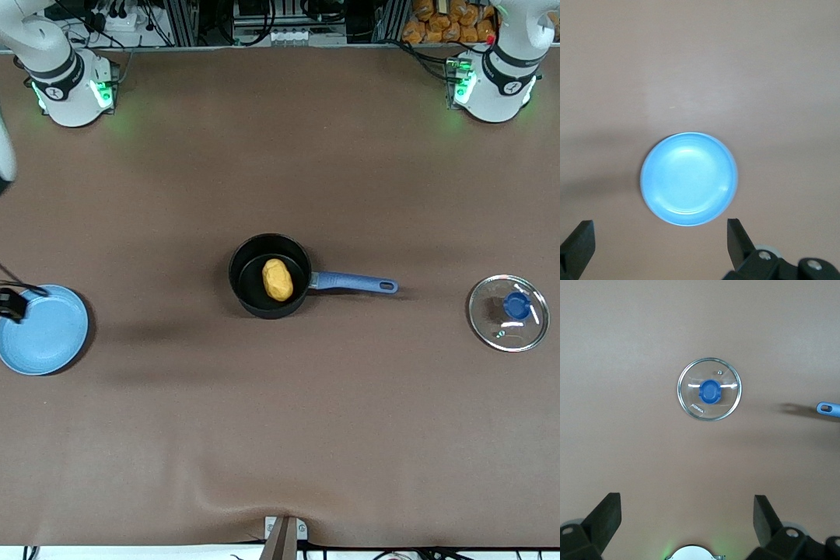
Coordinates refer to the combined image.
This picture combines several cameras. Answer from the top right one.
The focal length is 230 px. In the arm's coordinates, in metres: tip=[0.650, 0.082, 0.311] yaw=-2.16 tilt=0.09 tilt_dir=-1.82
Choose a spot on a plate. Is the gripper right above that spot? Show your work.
Plate: at (689, 178)
Spot straight below the gripper: (656, 157)
Offset right in the image ≈ 0.070 m
Offset up in the image ≈ -0.048 m
Image right, in the arm's axes = (cos(yaw), sin(yaw)) = (cos(-2.16), sin(-2.16)) = (-0.556, -0.831)
Image up, in the arm's axes = (-sin(yaw), cos(yaw)) = (0.831, -0.556)
Move = offset right × image right + offset up × image up = 0.070 × (-0.556, -0.831) + (-0.048) × (0.831, -0.556) = (-0.079, -0.031) m
New position = tip + move = (0.650, 0.082) + (-0.079, -0.031) = (0.571, 0.051) m
Length of the move = √((-0.079)² + (-0.031)²) = 0.085 m
Lined up (within 0.02 m)? 0.085 ≥ 0.02, so no
